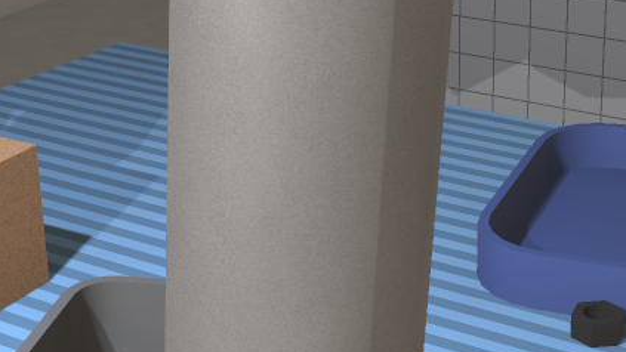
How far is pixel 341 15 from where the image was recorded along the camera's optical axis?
325 millimetres

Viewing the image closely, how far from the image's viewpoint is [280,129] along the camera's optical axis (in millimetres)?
336

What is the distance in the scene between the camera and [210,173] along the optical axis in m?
0.348

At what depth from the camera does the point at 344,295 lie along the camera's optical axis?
354mm

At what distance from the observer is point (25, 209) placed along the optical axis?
0.832 metres

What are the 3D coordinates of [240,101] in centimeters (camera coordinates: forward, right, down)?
(33.6, -1.6, -1.7)

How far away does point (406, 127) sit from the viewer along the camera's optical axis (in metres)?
0.346

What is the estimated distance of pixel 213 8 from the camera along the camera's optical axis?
33.2 centimetres

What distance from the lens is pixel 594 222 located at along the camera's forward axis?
0.913 metres

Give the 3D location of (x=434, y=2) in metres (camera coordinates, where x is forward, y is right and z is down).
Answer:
(0.339, 0.028, -0.040)

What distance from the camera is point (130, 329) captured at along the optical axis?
72.4 cm
